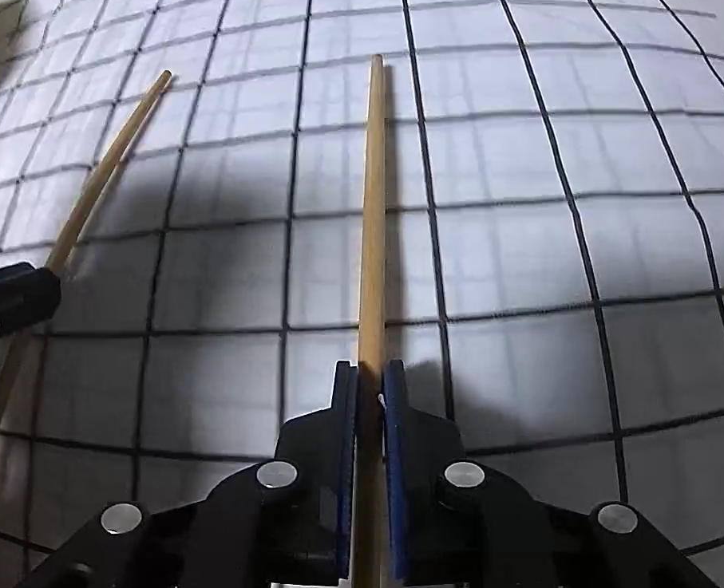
**Which one is more distant from the lens: the spot at pixel [362, 266] or the spot at pixel [404, 410]?**
The farther one is the spot at pixel [362, 266].

**What's the depth of the spot at pixel [657, 175] in this frame?**
Depth: 15.0 cm.

**The spot at pixel [87, 463] — depth?**
Its depth is about 13.5 cm.

**Given the spot at pixel [89, 92] and the spot at pixel [210, 221], return the one farther from the camera.**
The spot at pixel [89, 92] lies farther out.

**Guess how far the spot at pixel [176, 319] is from the lens.**
The spot at pixel [176, 319] sits about 15.2 cm away.

